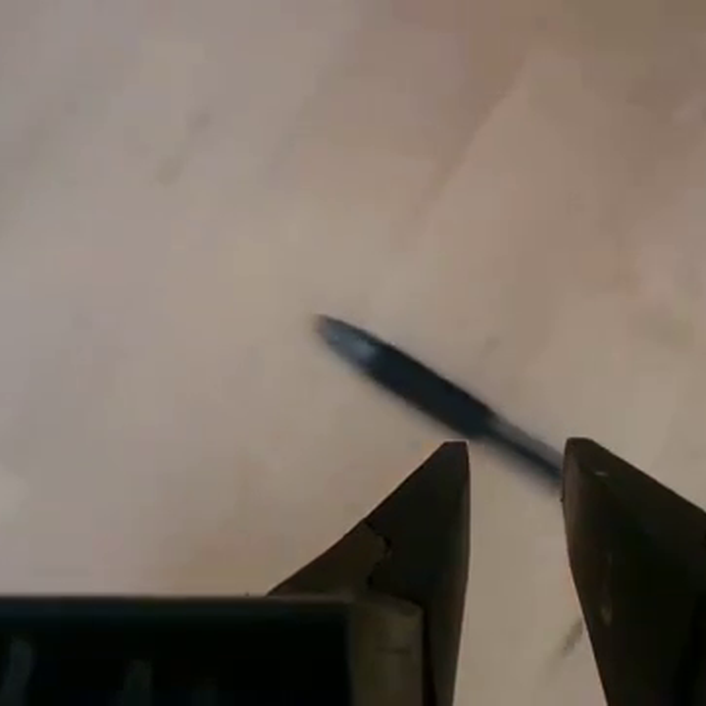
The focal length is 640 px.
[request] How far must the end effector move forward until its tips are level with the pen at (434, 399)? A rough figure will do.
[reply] 6 cm
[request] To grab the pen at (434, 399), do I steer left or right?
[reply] Left
